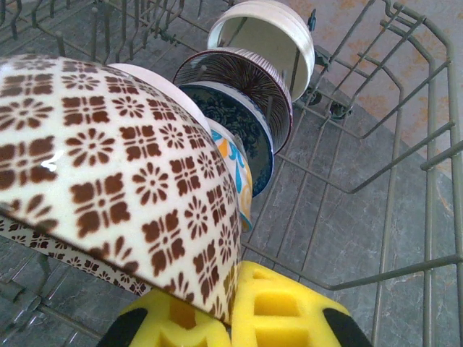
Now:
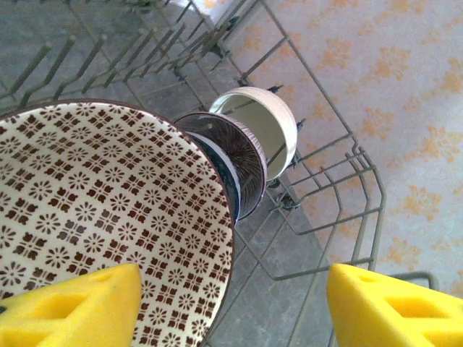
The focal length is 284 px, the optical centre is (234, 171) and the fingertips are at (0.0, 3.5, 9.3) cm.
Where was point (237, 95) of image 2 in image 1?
[228, 20]
